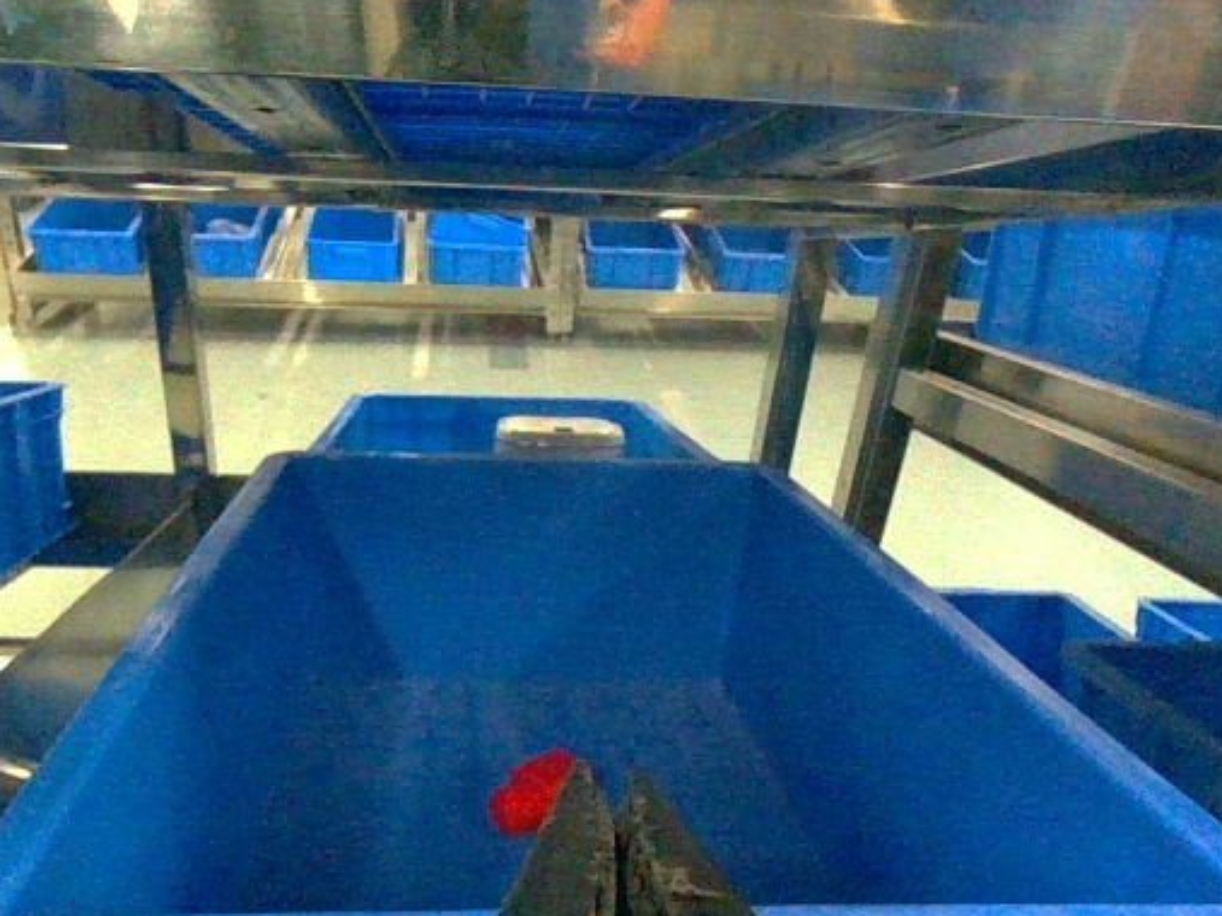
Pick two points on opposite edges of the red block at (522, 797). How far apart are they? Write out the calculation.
Real size ~ 5.6 cm
Opposite edges: (504, 833), (547, 750)
Size in pixels = sqrt((547 - 504)**2 + (833 - 750)**2) = 93 px
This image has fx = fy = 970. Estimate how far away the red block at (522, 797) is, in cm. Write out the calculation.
Depth = focal length * real size / size in pixels = 970 * 5.6 / 93 = 58.4 cm
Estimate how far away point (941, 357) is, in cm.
100.9
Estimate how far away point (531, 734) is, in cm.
65.8
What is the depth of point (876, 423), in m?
1.057
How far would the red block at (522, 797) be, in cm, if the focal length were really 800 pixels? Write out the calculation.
Depth = focal length * real size / size in pixels = 800 * 5.6 / 93 = 48.2 cm
